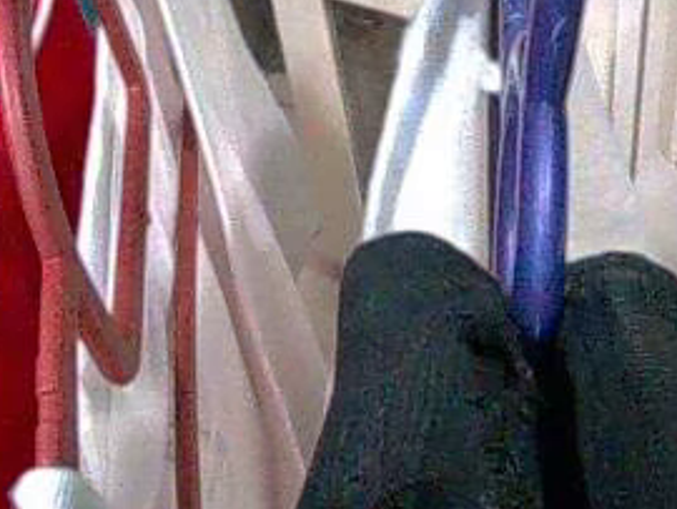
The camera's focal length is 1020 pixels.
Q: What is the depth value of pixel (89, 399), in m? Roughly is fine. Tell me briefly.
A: The distance between the lens and pixel (89, 399) is 0.17 m.
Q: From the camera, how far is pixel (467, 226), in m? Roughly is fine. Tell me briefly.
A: Relative to the camera, pixel (467, 226) sits at a depth of 0.11 m.
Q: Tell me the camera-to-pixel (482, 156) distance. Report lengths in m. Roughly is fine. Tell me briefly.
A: Relative to the camera, pixel (482, 156) sits at a depth of 0.12 m.
